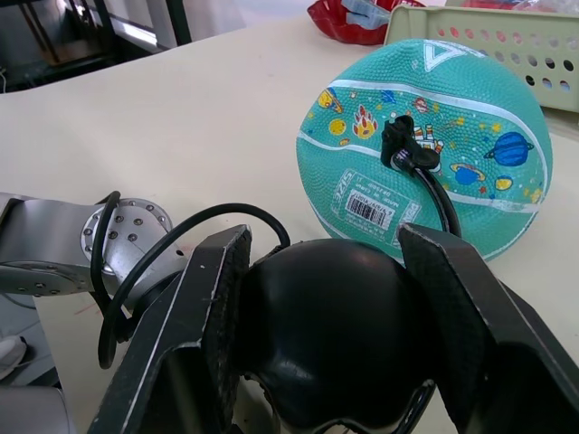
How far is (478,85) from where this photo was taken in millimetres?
207

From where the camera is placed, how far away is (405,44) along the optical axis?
0.24 metres

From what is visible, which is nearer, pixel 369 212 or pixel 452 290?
pixel 452 290

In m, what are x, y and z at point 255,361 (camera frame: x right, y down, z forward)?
(-0.007, 0.030, 0.072)

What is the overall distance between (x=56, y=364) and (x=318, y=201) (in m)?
0.22

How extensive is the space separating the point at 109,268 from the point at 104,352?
0.170ft

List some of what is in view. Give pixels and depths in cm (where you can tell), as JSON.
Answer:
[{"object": "needle fitting", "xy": [400, 146]}, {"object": "ball", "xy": [425, 142], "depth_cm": 22.1}]

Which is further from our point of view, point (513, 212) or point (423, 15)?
point (423, 15)

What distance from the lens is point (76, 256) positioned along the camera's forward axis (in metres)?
0.23

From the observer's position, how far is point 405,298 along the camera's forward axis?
77 millimetres

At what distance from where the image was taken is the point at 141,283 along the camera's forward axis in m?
0.21

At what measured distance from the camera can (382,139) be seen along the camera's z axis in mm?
230

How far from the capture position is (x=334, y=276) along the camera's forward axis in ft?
0.26

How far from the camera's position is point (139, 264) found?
20.2 centimetres

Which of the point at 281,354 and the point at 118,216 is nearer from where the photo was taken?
the point at 281,354

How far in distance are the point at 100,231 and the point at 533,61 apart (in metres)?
0.50

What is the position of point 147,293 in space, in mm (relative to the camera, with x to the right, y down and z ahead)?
(-82, 45, 207)

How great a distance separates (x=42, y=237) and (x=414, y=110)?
0.822 ft
